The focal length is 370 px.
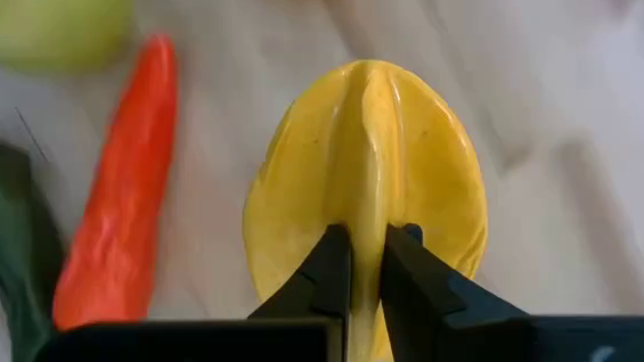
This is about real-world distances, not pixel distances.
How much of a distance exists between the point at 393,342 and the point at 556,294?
0.15 meters

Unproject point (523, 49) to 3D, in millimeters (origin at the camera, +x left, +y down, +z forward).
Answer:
(-101, -66, 182)

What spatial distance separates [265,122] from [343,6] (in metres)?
0.07

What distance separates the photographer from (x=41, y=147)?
0.20 metres

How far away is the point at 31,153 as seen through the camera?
0.20m

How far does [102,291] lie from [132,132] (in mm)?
78

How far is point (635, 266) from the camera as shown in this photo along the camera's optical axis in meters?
0.19

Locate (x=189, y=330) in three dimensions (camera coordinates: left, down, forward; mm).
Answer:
(13, 14, 35)

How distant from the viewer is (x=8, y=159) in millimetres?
194

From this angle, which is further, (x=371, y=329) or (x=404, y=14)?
(x=404, y=14)

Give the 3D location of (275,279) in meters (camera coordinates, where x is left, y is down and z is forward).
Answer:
(0.015, 0.032, 0.122)

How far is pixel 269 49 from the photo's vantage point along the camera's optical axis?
18.6 cm

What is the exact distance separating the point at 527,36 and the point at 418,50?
0.06 meters

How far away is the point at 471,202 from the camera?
0.11 metres

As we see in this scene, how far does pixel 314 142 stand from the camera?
4.35 inches

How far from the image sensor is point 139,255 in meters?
0.18

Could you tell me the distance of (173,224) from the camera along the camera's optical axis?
0.20 metres

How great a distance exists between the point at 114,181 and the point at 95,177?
13 mm

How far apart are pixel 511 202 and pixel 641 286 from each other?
0.275ft

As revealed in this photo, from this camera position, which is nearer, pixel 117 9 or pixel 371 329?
pixel 371 329
